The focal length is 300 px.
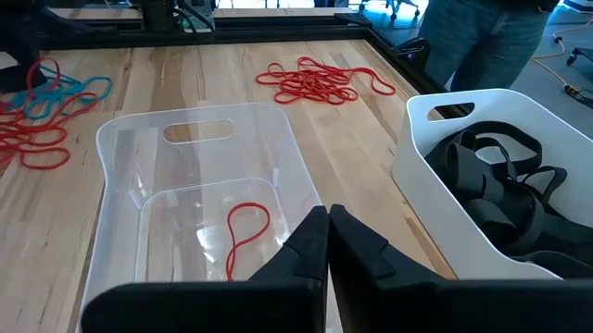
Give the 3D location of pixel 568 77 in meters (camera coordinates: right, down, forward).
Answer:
(2.369, -0.803, 2.650)

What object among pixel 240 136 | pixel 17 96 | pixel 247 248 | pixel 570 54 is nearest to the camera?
pixel 247 248

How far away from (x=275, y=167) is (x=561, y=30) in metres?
4.568

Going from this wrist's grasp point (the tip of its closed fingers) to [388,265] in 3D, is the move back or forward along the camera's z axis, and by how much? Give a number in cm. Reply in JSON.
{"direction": "back", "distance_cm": 4.6}

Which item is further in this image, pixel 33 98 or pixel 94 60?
pixel 94 60

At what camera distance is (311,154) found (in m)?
0.331

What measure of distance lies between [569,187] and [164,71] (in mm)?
497

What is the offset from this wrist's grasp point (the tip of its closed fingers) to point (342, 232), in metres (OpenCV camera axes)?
(0.000, -0.001, -0.029)

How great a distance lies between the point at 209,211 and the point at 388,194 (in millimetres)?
171

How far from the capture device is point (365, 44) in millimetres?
559

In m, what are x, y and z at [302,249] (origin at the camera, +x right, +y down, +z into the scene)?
(0.000, 0.019, 0.069)

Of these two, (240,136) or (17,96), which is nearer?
(240,136)

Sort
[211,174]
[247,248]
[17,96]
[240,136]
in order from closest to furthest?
[247,248], [240,136], [211,174], [17,96]

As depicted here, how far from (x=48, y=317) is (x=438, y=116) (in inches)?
17.06

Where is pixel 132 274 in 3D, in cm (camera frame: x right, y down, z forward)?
(-12.6, 7.9, 22.0)

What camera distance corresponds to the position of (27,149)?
0.298 m

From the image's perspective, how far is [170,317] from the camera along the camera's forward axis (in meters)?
0.034

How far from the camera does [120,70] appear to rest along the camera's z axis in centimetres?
42.7

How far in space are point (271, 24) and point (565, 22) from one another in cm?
470.8

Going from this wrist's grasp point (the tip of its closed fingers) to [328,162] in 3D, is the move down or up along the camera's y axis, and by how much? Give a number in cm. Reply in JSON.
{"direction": "up", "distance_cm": 2.4}

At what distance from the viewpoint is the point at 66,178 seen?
0.279 m

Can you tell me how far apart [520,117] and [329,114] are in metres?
0.206

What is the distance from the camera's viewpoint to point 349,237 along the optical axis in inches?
3.02

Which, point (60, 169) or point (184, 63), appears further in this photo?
point (184, 63)

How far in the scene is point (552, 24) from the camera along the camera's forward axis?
11.623ft

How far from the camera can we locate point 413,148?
26.0cm

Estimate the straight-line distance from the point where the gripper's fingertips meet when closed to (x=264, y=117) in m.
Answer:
0.162
